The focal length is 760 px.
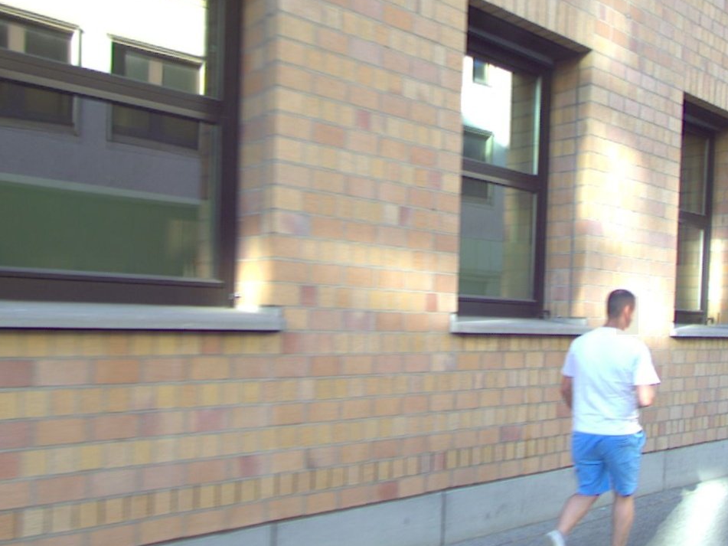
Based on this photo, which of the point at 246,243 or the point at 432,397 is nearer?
the point at 246,243

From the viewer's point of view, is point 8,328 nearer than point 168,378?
Yes

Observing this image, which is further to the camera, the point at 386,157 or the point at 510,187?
the point at 510,187

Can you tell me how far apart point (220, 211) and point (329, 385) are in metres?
1.12

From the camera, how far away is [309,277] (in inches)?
165

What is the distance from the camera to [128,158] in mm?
3845

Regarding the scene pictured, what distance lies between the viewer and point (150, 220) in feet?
13.0

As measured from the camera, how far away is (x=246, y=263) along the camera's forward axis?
4.24 m

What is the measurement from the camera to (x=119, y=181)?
12.6ft

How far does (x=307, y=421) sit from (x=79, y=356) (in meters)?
1.36

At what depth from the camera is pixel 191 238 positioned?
13.5ft

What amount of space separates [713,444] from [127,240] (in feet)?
20.2

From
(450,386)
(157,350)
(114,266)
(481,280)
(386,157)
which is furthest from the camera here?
(481,280)

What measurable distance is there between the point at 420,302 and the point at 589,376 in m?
1.09

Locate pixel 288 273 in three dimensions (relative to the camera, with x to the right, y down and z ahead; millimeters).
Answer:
(-415, 7, 4093)

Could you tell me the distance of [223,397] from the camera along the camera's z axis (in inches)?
149

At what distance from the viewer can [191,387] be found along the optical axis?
3.68 metres

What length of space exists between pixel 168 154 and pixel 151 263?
56 cm

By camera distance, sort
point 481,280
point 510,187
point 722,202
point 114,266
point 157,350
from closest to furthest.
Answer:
point 157,350 → point 114,266 → point 481,280 → point 510,187 → point 722,202

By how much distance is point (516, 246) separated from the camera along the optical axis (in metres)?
6.53

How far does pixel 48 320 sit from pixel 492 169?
3709 mm

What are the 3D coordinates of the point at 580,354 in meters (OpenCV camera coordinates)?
(1.29, 0.48, 4.65)

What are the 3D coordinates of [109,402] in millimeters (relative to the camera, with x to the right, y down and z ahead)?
(-1167, 567, 3368)
